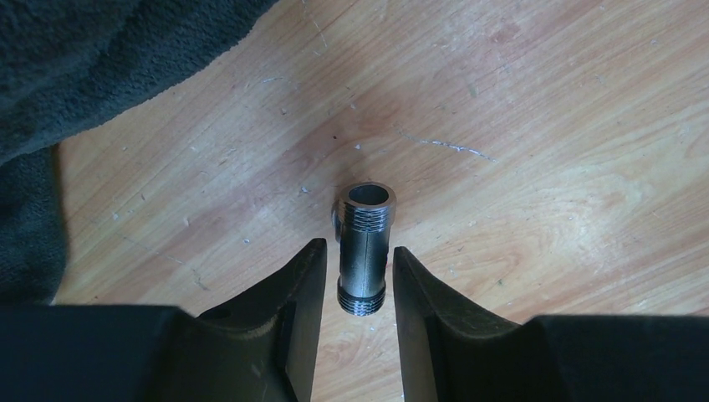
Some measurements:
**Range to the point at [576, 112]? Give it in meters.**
Looks like 0.134 m.

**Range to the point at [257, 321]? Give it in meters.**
Looks like 0.068 m.

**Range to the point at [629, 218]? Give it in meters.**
Looks like 0.160 m.

